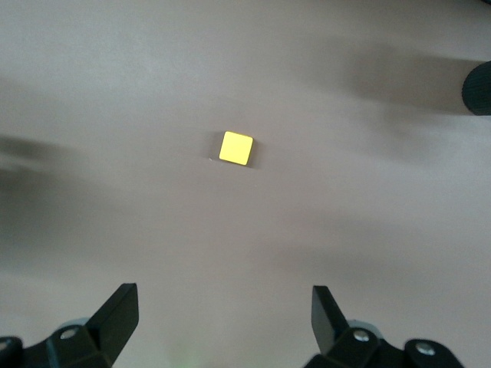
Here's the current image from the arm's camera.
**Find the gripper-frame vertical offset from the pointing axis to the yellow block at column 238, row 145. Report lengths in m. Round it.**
Up 0.09 m.

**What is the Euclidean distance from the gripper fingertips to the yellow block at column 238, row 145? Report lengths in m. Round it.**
0.38 m.

